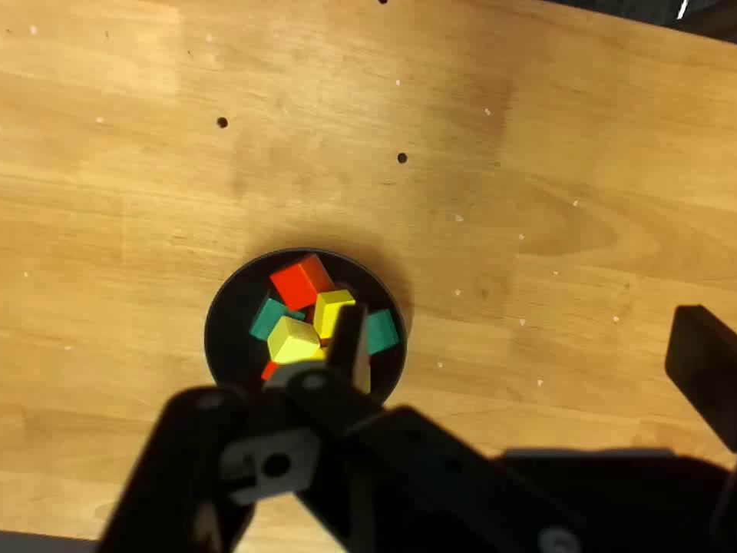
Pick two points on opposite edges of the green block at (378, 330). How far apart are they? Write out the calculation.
Actual size ≈ 3.6 cm
Opposite edges: (373, 312), (384, 350)
Apparent size = √((384 - 373)² + (350 - 312)²) = 40 px
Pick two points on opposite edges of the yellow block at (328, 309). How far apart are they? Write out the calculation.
Actual size ≈ 4.3 cm
Opposite edges: (314, 330), (343, 289)
Apparent size = √((343 - 314)² + (330 - 289)²) = 50 px
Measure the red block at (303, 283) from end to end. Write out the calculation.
Actual size ≈ 4.4 cm
Opposite edges: (280, 295), (326, 272)
Apparent size = √((326 - 280)² + (295 - 272)²) = 51 px
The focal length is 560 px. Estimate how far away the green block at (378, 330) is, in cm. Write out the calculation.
Distance = focal length × actual size / apparent size = 560 × 3.6 / 40 = 50.4 cm
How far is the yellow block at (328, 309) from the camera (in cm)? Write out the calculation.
Distance = focal length × actual size / apparent size = 560 × 4.3 / 50 = 48.2 cm
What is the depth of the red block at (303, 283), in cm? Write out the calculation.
Distance = focal length × actual size / apparent size = 560 × 4.4 / 51 = 48.3 cm
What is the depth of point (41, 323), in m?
0.531
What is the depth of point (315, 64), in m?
0.484
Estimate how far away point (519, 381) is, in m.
0.576
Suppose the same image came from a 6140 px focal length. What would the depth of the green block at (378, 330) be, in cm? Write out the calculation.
Distance = focal length × actual size / apparent size = 6140 × 3.6 / 40 = 552.6 cm
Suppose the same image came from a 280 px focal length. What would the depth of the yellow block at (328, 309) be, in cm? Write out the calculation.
Distance = focal length × actual size / apparent size = 280 × 4.3 / 50 = 24.1 cm
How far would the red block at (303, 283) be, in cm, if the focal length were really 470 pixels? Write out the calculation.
Distance = focal length × actual size / apparent size = 470 × 4.4 / 51 = 40.5 cm
